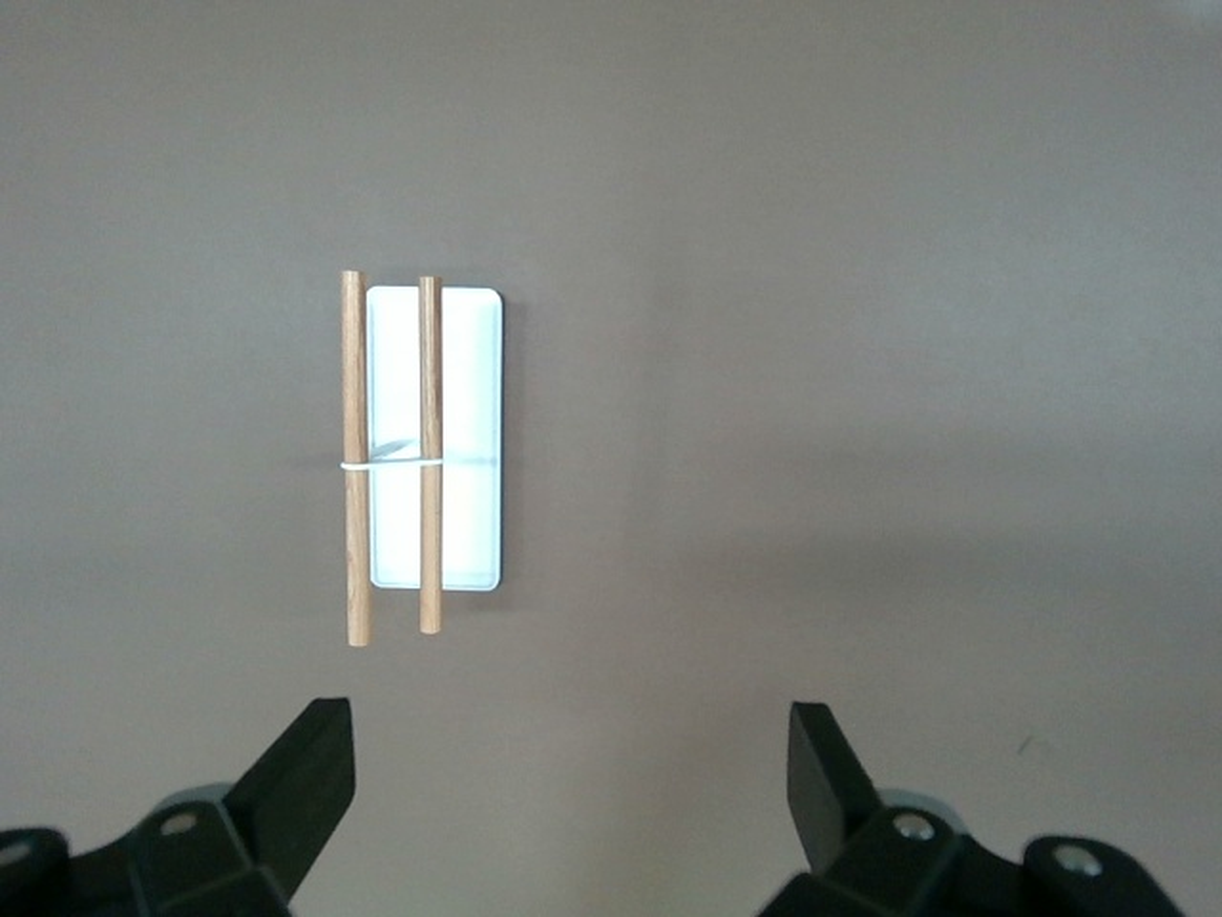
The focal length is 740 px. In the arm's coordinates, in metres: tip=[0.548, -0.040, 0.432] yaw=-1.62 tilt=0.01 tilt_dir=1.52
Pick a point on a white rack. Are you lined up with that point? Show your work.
White rack: at (466, 442)
Where the gripper would land: (612, 495)
Error right in the picture ≈ -0.115 m
Error up in the picture ≈ 0.047 m
Picture right, in the arm's axes = (cos(yaw), sin(yaw)) = (cos(-1.62), sin(-1.62)) = (-0.049, -0.999)
Picture up, in the arm's axes = (-sin(yaw), cos(yaw)) = (0.999, -0.049)
Move = error right * picture right + error up * picture up = -0.115 * (-0.049, -0.999) + 0.047 * (0.999, -0.049) = (0.053, 0.113) m
Target = tip + move = (0.548, -0.040) + (0.053, 0.113) = (0.601, 0.073) m
Length of the move = sqrt(0.053^2 + 0.113^2) = 0.125 m
Lined up (within 0.02 m)? 0.125 >= 0.02, so no
